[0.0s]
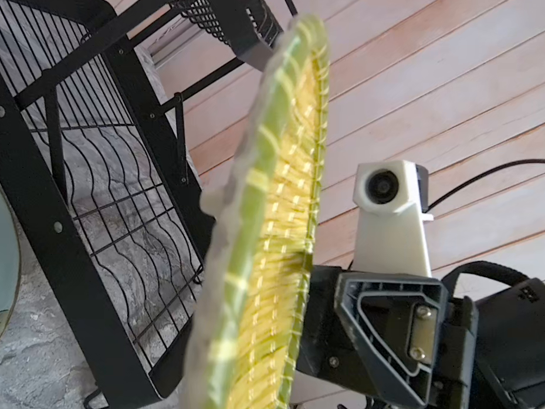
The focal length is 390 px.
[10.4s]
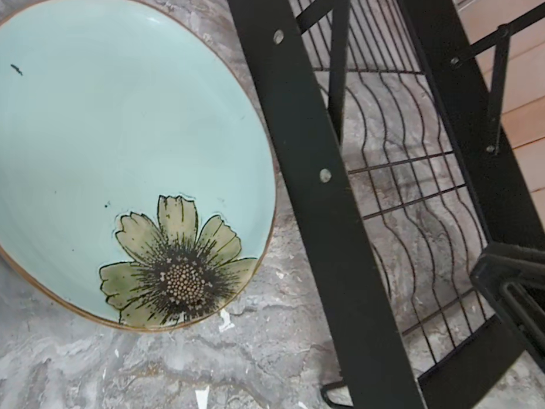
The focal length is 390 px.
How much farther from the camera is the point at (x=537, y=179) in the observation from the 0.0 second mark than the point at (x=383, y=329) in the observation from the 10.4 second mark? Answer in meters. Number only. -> 0.464
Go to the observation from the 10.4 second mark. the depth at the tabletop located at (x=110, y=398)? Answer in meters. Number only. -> 0.196
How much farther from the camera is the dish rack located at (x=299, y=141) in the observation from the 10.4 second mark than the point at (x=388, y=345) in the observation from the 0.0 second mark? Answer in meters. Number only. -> 0.054
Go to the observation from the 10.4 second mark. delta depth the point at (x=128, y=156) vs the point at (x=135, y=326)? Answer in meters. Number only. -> 0.043
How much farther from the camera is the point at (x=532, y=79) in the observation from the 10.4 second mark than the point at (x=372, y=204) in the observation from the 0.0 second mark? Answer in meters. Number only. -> 0.413
